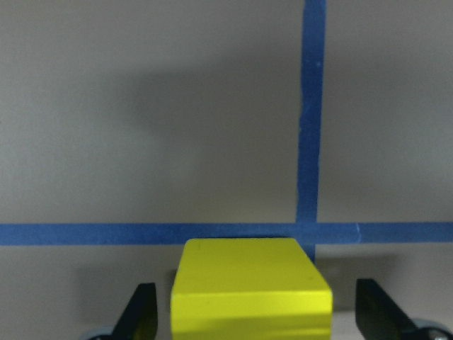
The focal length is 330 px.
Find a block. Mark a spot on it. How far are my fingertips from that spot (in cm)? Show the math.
Where the fingertips would meet: pixel (253, 289), depth ≈ 16.0 cm
Block: pixel (241, 288), depth ≈ 10.3 cm
Ahead = object depth - fingertip depth = 10.3 - 16.0 = -5.7 cm
Right of the fingertips ≈ -0.8 cm
Down from the fingertips ≈ -2.1 cm
Total distance = sqrt(ahead^2 + right^2 + down^2) = sqrt((-5.7)^2 + (-0.8)^2 + (-2.1)^2) = 6.1 cm
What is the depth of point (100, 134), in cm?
14.3
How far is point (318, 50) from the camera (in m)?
0.143
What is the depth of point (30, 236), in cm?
14.7
